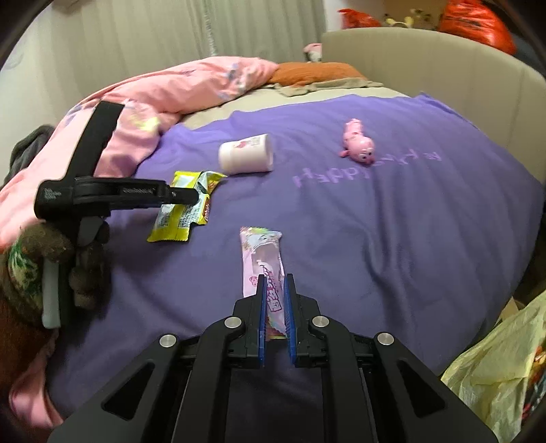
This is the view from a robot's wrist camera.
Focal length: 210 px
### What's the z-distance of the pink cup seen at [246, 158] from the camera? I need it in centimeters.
about 26.5 centimeters

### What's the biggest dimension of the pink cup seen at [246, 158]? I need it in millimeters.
about 75 millimeters

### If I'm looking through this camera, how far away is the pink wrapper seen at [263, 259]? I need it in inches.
about 6.5 inches

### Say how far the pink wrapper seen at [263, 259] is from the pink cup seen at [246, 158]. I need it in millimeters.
about 156 millimeters

